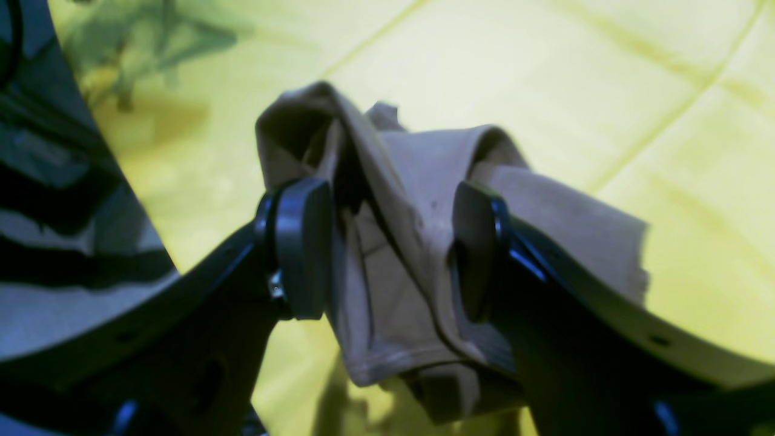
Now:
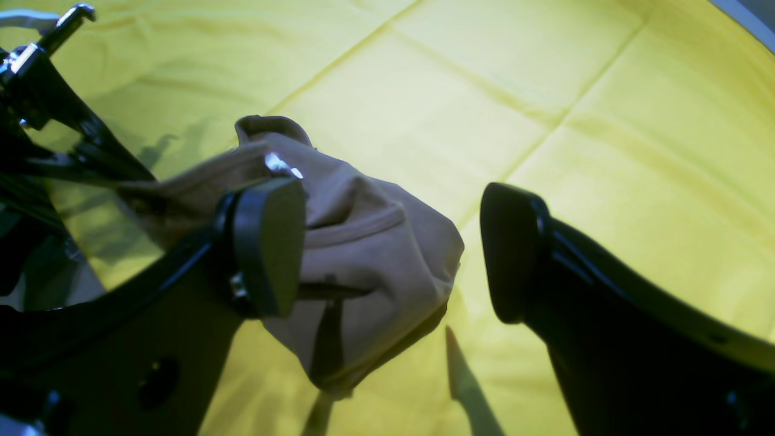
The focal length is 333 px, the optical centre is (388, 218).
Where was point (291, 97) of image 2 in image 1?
[366, 45]
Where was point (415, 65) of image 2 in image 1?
[519, 3]
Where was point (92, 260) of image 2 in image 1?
[155, 221]
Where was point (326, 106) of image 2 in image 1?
[407, 56]
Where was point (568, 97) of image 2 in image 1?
[727, 46]
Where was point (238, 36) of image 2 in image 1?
out of view
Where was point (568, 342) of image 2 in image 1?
on the gripper
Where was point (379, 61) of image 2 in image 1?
[473, 0]
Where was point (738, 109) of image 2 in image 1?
out of view
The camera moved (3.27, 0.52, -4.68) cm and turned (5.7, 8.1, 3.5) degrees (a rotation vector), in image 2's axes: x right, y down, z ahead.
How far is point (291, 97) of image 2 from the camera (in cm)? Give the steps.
Match in image 1: (366, 45)
Lens distortion: small
With the camera's turn undone = (366, 45) rotated by (-5.7, -8.1, -3.5) degrees = (311, 85)
Parallax in x = 311 - 291 = 20 px
Pixels from centre = 311 - 388 = -77 px
Depth = (focal length × move right - pixels from centre × move ahead) / parallax = (333 × 3.27 - (-77) × (-4.68)) / 20 = (1088.91 - 360.36) / 20 = 728.55 / 20 = 36.4 cm
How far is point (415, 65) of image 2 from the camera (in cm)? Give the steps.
Match in image 1: (519, 3)
Lens distortion: small
With the camera's turn undone = (519, 3) rotated by (-5.7, -8.1, -3.5) degrees = (451, 49)
Parallax in x = 451 - 415 = 36 px
Pixels from centre = 451 - 388 = 63 px
Depth = (focal length × move right - pixels from centre × move ahead) / parallax = (333 × 3.27 - 63 × (-4.68)) / 36 = (1088.91 - (-294.84)) / 36 = 1383.75 / 36 = 38.4 cm
